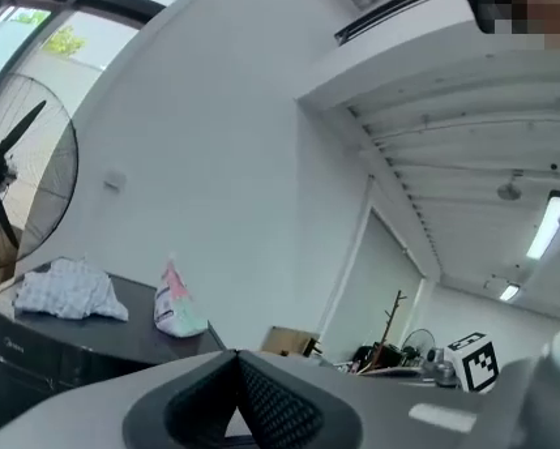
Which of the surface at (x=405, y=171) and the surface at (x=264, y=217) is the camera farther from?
The surface at (x=405, y=171).

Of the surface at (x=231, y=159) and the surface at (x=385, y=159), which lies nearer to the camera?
The surface at (x=231, y=159).

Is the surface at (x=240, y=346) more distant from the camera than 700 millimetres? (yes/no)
Yes.

